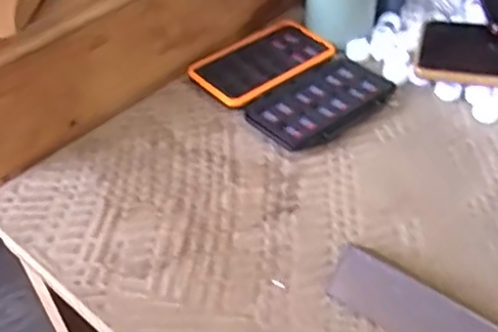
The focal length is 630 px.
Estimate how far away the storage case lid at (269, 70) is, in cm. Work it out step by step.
Edge pixels: (204, 91), (317, 35)
Real size ≈ 11.6 cm
Size in pixels = √((317 − 204)² + (91 − 35)²) = 126 px
Depth = focal length × real size / size in pixels = 630 × 11.6 / 126 = 58.0 cm
